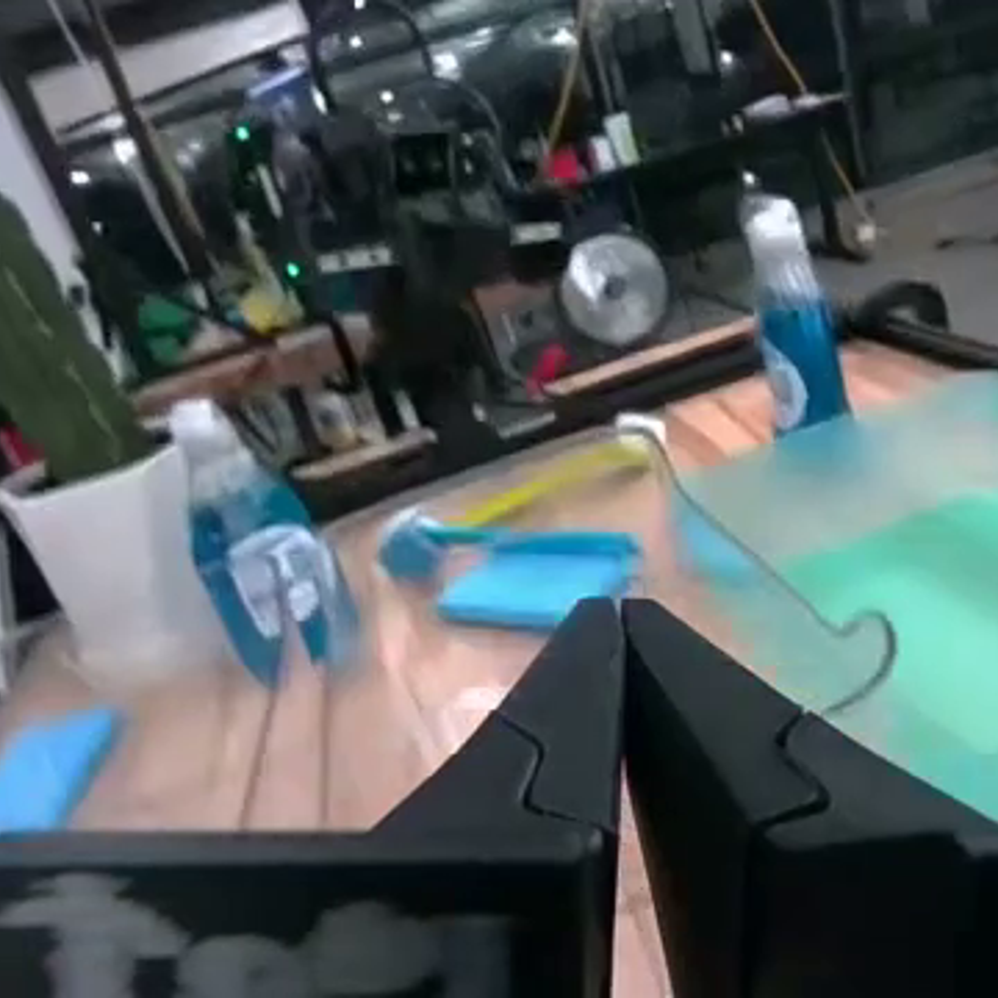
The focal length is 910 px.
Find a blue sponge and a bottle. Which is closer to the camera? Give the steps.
Blue sponge: at (29, 794), depth ≈ 47.4 cm
Bottle: at (797, 336), depth ≈ 54.7 cm
Comparison: 47.4 < 54.7
Closer: blue sponge
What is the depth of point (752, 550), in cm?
49.0
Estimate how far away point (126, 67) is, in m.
3.48
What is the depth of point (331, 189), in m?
0.60
